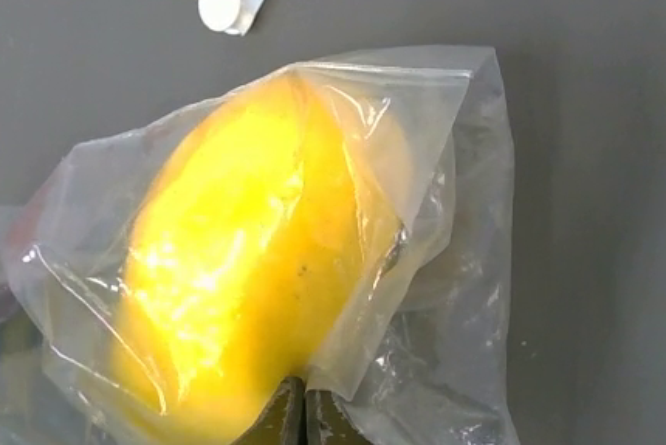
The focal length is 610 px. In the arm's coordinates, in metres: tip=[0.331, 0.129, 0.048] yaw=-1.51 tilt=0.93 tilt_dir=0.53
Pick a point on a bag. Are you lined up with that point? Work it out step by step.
Bag: pixel (445, 349)
Where the gripper would land if it went straight down: (365, 369)
Gap right in the picture ≈ 0.027 m
Gap up in the picture ≈ 0.008 m
Picture right, in the arm's axes = (cos(yaw), sin(yaw)) = (cos(-1.51), sin(-1.51)) = (0.061, -0.998)
Picture up, in the arm's axes = (-sin(yaw), cos(yaw)) = (0.998, 0.061)
Move = gap right * picture right + gap up * picture up = 0.027 * (0.061, -0.998) + 0.008 * (0.998, 0.061) = (0.010, -0.026) m
Target = tip + move = (0.331, 0.129) + (0.010, -0.026) = (0.341, 0.103) m
Distance to move = sqrt(0.010^2 + (-0.026)^2) = 0.028 m
Lined up (within 0.02 m)? 0.028 >= 0.02, so no
